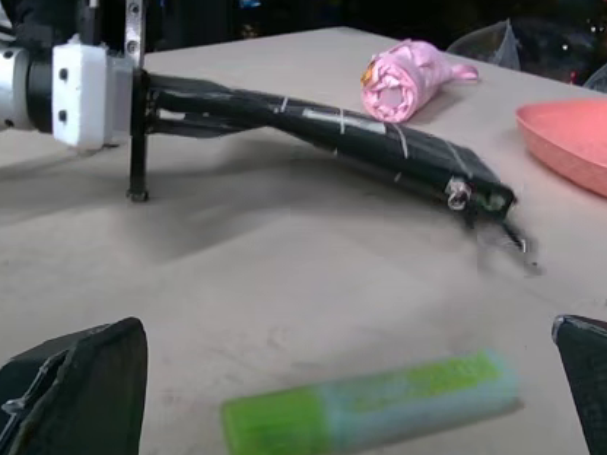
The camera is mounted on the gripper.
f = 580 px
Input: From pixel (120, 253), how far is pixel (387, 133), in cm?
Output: 16.9 centimeters
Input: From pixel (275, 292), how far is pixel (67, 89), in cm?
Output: 14.8 centimeters
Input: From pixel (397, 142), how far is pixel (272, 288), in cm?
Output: 12.1 centimeters
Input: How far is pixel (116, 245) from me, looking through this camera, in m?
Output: 0.322 meters
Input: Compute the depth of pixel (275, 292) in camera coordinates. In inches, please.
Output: 11.3 inches
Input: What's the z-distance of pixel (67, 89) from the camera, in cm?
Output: 29.6 centimeters
